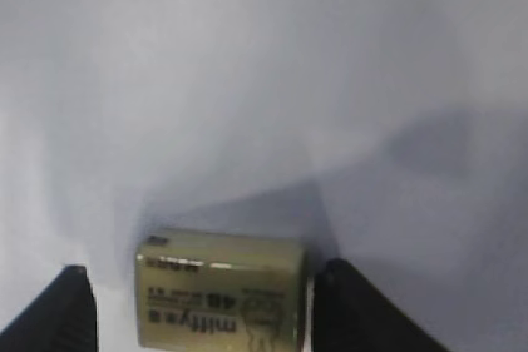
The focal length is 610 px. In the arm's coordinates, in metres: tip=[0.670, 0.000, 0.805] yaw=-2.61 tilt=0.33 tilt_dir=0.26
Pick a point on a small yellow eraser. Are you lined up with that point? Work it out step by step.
Small yellow eraser: at (221, 302)
Going straight down, the gripper lands at: (202, 281)
Error right in the picture ≈ 0.006 m
Error up in the picture ≈ 0.002 m
Picture right, in the arm's axes = (cos(yaw), sin(yaw)) = (cos(-2.61), sin(-2.61)) = (-0.862, -0.507)
Picture up, in the arm's axes = (-sin(yaw), cos(yaw)) = (0.507, -0.862)
Move = error right · picture right + error up · picture up = 0.006 · (-0.862, -0.507) + 0.002 · (0.507, -0.862) = (-0.004, -0.005) m
Target = tip + move = (0.670, 0.000) + (-0.004, -0.005) = (0.666, -0.005) m
Distance to move = √((-0.004)² + (-0.005)²) = 0.006 m
Lined up (within 0.02 m)? 0.006 < 0.02, so yes
